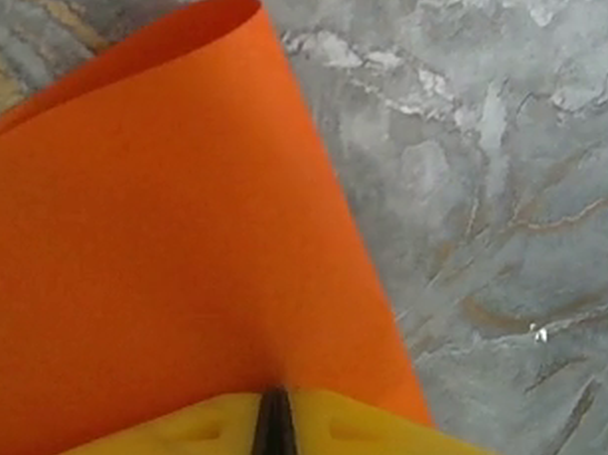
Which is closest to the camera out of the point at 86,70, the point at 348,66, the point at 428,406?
the point at 86,70

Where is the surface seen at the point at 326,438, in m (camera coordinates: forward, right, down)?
(0.078, 0.002, 0.020)

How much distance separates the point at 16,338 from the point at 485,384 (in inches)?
3.15

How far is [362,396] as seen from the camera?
0.345ft

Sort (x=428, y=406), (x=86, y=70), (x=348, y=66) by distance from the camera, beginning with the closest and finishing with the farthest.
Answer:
(x=86, y=70)
(x=348, y=66)
(x=428, y=406)

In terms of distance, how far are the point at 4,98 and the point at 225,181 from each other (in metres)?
0.024

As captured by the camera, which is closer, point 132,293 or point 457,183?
point 132,293

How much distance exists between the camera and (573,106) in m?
0.119

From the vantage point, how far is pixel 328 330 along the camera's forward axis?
96 millimetres

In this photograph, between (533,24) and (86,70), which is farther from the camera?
(533,24)

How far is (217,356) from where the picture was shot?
87mm

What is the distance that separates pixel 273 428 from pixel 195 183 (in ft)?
0.089

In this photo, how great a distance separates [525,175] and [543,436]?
0.055m

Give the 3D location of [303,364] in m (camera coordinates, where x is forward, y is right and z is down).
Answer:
(0.095, 0.000, 0.016)

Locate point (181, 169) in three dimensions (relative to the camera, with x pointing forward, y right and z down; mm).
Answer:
(75, -12, -6)

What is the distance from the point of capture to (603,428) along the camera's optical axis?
0.162 metres

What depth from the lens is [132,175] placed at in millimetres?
72

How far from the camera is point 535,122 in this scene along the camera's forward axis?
0.373 ft

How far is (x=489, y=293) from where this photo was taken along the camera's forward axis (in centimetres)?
12.0

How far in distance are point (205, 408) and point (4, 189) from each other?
1.29 inches

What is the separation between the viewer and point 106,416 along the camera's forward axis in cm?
8.1

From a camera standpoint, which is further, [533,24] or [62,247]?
[533,24]
